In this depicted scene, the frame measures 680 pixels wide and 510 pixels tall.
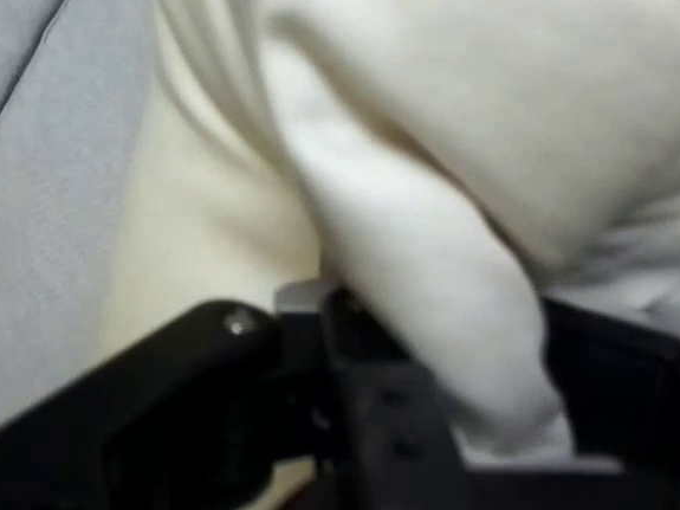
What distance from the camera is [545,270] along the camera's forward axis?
135 millimetres

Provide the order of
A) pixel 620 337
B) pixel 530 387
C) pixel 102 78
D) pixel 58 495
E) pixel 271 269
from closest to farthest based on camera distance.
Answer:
1. pixel 58 495
2. pixel 530 387
3. pixel 620 337
4. pixel 271 269
5. pixel 102 78

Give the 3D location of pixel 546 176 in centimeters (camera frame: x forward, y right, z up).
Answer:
(12.7, 2.9, 1.1)

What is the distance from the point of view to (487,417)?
120 mm

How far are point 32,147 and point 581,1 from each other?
0.373 meters

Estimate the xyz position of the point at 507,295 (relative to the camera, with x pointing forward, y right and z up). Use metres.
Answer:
(0.129, 0.023, -0.005)

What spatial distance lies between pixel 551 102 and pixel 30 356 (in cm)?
37.3

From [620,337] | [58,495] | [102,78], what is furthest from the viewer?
[102,78]

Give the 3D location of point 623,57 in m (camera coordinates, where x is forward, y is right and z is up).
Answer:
(0.120, 0.037, 0.026)

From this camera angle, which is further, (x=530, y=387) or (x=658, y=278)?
(x=658, y=278)

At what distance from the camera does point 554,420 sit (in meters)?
0.101

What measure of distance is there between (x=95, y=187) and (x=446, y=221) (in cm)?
31.1

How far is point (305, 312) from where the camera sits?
134 millimetres

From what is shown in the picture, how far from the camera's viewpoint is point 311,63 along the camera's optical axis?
132 mm

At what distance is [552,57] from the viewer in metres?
0.121

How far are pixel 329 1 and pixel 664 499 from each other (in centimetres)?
7.7

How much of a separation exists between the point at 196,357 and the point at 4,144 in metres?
0.387

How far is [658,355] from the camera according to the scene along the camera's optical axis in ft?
0.408

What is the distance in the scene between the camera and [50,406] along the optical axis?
0.326 ft

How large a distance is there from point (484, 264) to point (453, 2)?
0.037 meters

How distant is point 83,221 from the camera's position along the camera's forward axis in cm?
41.3

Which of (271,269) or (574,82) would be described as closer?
(574,82)

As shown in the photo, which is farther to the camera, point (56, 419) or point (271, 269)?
point (271, 269)
